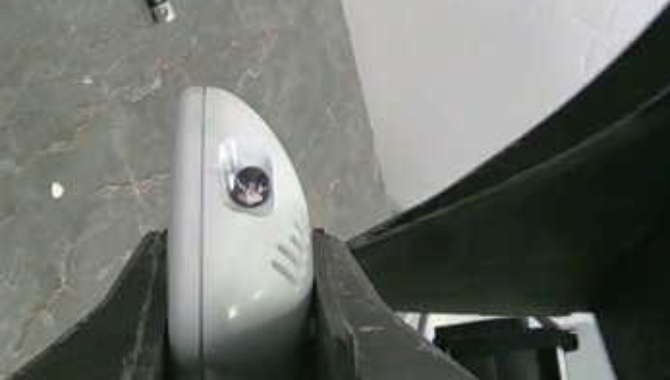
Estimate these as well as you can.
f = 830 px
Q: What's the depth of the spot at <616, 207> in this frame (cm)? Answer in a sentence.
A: Measured from the camera, the spot at <616, 207> is 19.2 cm away.
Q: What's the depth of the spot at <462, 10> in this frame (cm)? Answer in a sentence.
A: The spot at <462, 10> lies at roughly 76.3 cm from the camera.
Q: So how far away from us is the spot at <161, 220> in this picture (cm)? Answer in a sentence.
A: The depth of the spot at <161, 220> is 38.1 cm.
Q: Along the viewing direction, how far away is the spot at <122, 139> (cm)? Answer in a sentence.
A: The distance from the camera to the spot at <122, 139> is 36.0 cm.
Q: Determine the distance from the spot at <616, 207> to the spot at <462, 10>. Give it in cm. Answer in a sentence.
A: The straight-line distance between the spot at <616, 207> and the spot at <462, 10> is 59.8 cm.
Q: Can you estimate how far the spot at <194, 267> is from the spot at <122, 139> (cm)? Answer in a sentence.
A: The spot at <194, 267> lies at a distance from the spot at <122, 139> of about 26.9 cm.
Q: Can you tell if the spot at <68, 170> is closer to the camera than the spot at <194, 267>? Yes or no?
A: No.
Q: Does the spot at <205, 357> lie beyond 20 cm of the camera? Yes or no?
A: No.
